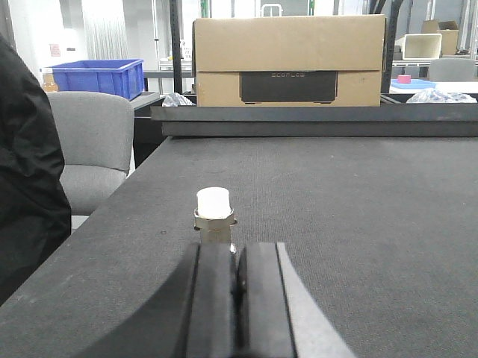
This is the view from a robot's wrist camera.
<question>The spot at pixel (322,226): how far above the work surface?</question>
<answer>0.0 cm</answer>
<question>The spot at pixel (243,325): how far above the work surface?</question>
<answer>18.4 cm</answer>
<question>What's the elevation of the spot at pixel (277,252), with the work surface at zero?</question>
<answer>18.4 cm</answer>
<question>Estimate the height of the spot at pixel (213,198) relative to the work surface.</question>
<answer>9.2 cm</answer>
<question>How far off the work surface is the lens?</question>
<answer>23.9 cm</answer>
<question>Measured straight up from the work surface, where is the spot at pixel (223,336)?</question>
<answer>18.5 cm</answer>
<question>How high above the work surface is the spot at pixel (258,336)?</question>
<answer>18.4 cm</answer>
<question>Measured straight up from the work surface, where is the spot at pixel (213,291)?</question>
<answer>18.5 cm</answer>
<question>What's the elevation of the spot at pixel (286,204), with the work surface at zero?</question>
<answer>0.0 cm</answer>
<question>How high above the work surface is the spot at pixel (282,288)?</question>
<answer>18.4 cm</answer>
